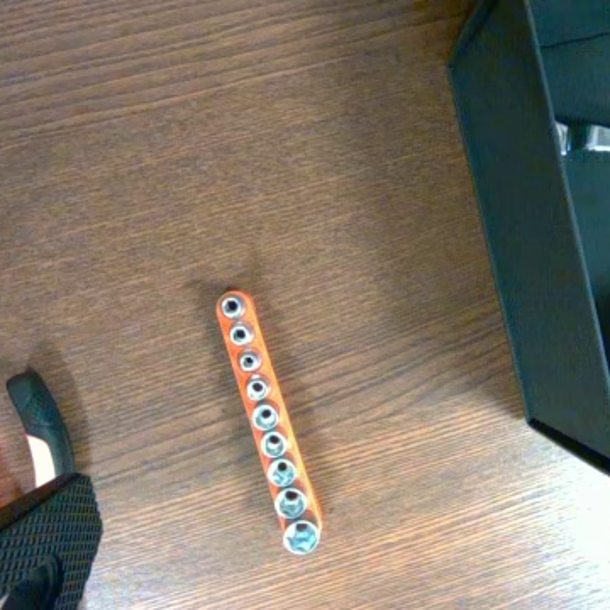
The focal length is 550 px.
- In image terms, is the orange socket rail at [297, 507] left of the end effector?
- yes
- If you want to line up with the silver wrench at [593, 138], is it a left or a right move?
- right
- Measured only along the gripper's pointing direction, how far away from the fingertips is the silver wrench at [593, 138]?
- about 0.196 metres
- Up or down, going by the wrist camera, to point the end effector at the orange socket rail at [297, 507]?
- down
- How far is the silver wrench at [593, 138] from the tool's pointing line, up or down, in the wrist camera image?
- 0.030 metres up
- find the forward offset of the orange socket rail at [297, 507] from the fingertips along the gripper's axis
- about 0.107 metres
